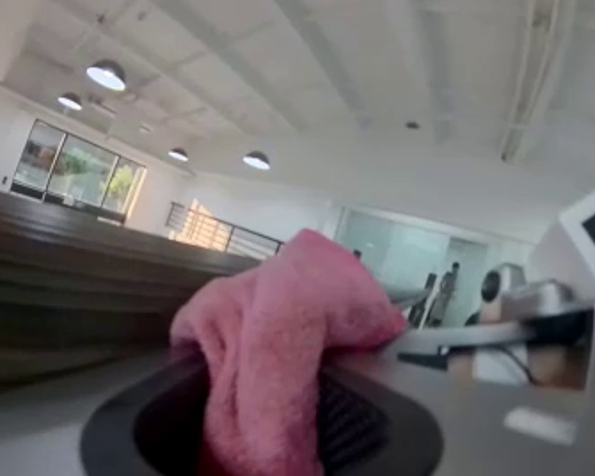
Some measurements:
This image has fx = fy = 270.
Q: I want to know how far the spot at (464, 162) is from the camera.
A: ~4.28 meters.
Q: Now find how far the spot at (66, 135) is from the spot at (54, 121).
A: ~0.50 meters.
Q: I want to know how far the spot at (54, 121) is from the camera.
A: ~4.37 meters.
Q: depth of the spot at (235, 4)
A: ~2.62 meters.
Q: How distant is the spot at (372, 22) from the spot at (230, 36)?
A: ~2.13 meters.
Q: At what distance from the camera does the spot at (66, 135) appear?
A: ~4.81 meters.
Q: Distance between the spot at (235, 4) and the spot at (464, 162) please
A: ~4.37 meters.
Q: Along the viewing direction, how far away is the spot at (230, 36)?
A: ~3.28 meters.
